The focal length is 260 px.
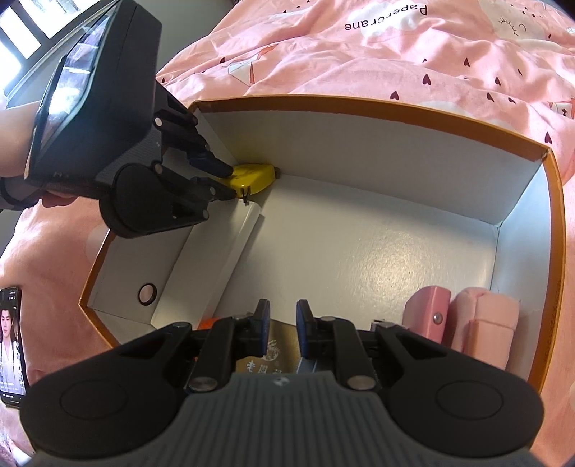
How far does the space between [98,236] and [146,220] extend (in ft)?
0.58

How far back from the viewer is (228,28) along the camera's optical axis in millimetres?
528

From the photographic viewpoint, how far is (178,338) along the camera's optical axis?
0.08m

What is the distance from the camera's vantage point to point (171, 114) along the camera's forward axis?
18.4 centimetres

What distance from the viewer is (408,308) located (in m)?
0.17

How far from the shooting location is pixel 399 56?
0.33 m

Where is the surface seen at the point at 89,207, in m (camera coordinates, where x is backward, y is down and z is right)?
(-0.266, -0.042, -0.236)

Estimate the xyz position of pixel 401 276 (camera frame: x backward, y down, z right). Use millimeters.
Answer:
(-210, 29, 100)

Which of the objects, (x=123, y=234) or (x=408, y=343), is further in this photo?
(x=123, y=234)

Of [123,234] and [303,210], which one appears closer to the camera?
[123,234]

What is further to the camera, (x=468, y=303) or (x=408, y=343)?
(x=468, y=303)

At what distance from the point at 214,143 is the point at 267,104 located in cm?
9.5

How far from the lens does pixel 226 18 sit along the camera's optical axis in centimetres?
62.7

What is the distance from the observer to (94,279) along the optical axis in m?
0.18

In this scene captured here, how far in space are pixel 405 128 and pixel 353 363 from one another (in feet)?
0.51

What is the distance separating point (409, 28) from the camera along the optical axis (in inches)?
12.11

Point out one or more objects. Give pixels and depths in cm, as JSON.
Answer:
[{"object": "white-lined box", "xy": [359, 252], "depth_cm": 23.0}]

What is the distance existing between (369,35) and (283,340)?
0.50m
